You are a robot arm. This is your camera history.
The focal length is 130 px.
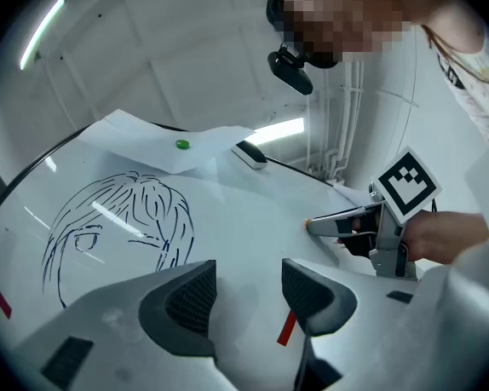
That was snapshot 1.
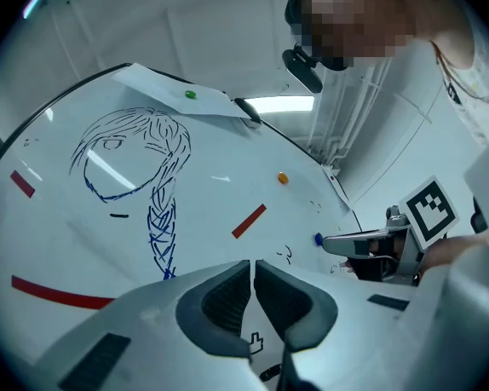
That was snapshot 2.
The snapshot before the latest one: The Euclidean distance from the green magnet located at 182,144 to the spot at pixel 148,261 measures 23.3 cm.
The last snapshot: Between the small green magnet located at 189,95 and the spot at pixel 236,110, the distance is 12.7 cm.
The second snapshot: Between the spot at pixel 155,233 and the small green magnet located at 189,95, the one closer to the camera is the spot at pixel 155,233.
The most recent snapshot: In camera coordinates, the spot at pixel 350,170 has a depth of 227.0 cm.
